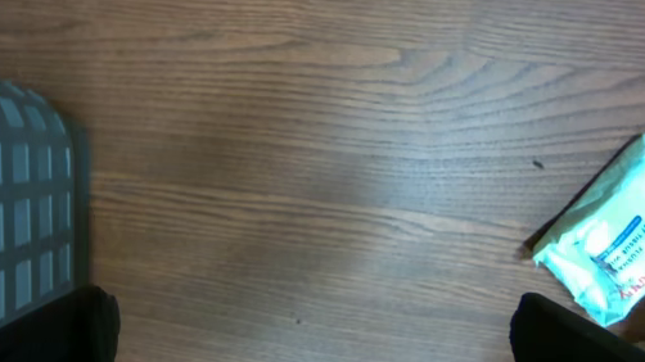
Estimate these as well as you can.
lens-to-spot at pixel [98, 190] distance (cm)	33.6
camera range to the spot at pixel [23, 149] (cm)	23.4
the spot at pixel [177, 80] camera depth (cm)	32.8
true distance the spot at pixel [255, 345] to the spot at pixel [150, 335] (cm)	8.6
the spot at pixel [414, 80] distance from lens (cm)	32.0
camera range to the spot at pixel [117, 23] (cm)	32.8
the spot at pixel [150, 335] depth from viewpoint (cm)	34.0
